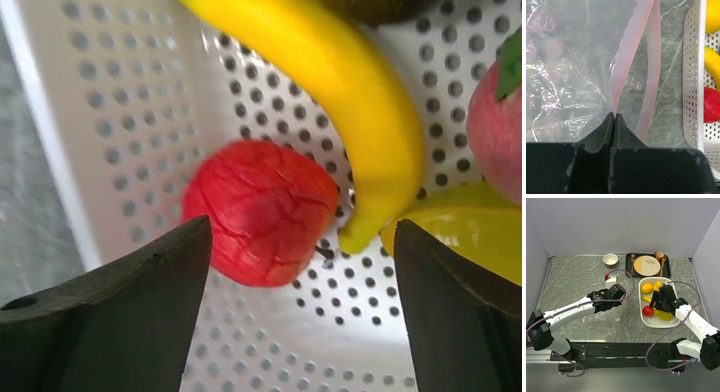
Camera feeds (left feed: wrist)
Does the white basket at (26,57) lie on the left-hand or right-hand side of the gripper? left
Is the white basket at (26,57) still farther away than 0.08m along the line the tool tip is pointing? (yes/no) No.
